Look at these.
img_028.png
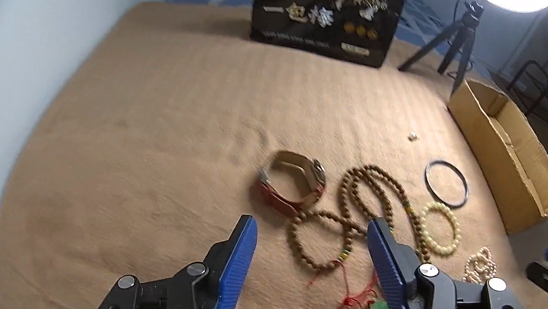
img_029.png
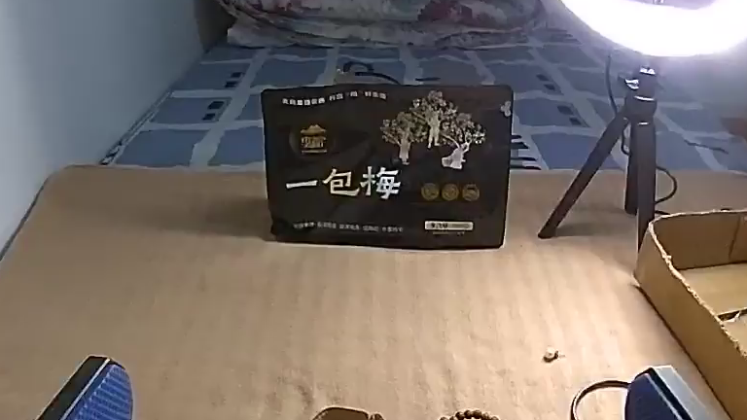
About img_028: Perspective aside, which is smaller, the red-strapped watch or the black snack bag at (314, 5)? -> The red-strapped watch.
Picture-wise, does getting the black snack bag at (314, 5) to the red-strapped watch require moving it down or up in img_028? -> Down.
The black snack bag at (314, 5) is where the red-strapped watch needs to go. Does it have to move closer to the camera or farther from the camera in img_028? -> Farther.
